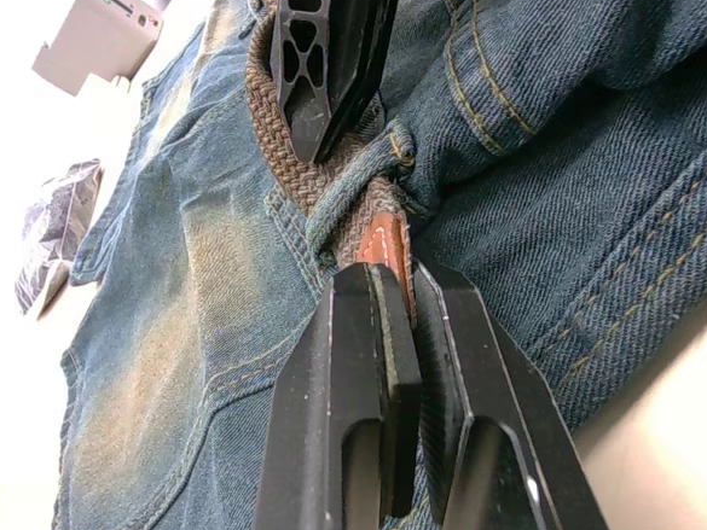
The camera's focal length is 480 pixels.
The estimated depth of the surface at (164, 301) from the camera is 10.1 inches.
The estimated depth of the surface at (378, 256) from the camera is 4.0 inches.
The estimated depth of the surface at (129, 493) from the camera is 8.2 inches.
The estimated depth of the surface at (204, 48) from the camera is 13.8 inches.
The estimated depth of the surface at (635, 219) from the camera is 3.6 inches.
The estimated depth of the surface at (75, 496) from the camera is 9.8 inches.
